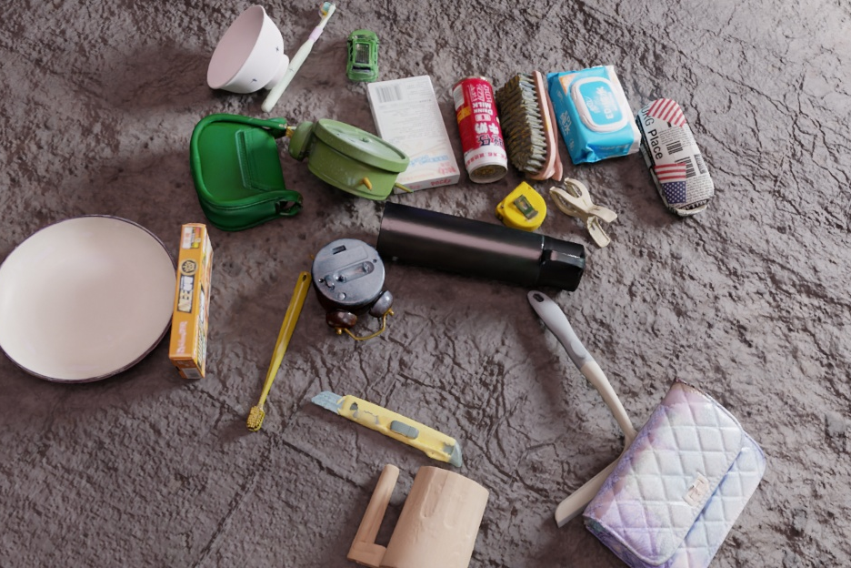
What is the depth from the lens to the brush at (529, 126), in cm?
108.5
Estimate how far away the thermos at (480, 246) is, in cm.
98.1
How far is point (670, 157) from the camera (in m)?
1.054
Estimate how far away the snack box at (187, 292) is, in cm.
90.4
